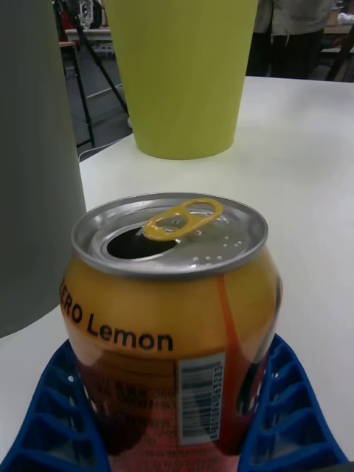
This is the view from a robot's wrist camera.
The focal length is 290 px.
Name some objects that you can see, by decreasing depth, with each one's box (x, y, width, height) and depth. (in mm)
yellow-green cup: [105, 0, 152, 159], 331 mm
gray cup: [0, 0, 86, 337], 175 mm

